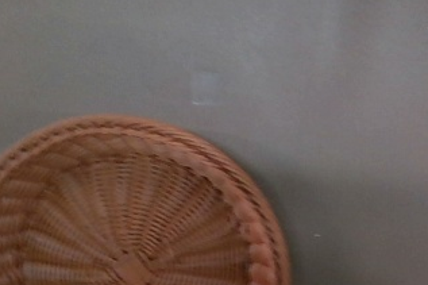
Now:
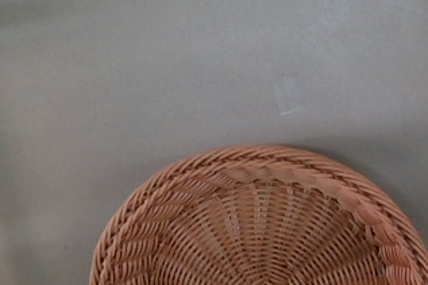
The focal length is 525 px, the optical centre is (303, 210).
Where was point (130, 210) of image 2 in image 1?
[24, 149]
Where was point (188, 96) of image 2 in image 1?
[110, 62]
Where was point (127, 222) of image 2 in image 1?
[18, 160]
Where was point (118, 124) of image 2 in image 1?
[36, 69]
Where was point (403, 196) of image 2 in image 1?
[282, 205]
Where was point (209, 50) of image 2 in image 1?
[141, 27]
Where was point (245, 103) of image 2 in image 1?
[161, 83]
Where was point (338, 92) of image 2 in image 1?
[247, 98]
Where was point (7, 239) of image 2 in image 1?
out of view
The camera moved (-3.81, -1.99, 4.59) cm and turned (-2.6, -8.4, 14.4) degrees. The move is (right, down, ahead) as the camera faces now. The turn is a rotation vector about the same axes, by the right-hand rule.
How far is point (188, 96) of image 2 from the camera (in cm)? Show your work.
Same point in image 1: (110, 62)
Lens distortion: small
Corrected for the turn = (110, 62) rotated by (2.6, 8.4, -14.4) degrees = (159, 85)
Disparity in x = 159 - 188 = -29 px
Pixels from centre = 159 - 303 = -144 px
Depth = (focal length × move right - pixels from centre × move ahead) / disparity = (525 × (-3.81) - (-144) × 4.59) / (-29) = (-2000.25 - (-660.96)) / (-29) = -1339.29 / (-29) = 46.2 cm
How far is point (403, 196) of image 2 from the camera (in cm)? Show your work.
Same point in image 1: (282, 205)
Lens distortion: small
Corrected for the turn = (282, 205) rotated by (2.6, 8.4, -14.4) degrees = (355, 177)
Disparity in x = 355 - 403 = -48 px
Pixels from centre = 355 - 303 = 52 px
Depth = (focal length × move right - pixels from centre × move ahead) / disparity = (525 × (-3.81) - 52 × 4.59) / (-48) = (-2000.25 - 238.68) / (-48) = -2238.93 / (-48) = 46.6 cm
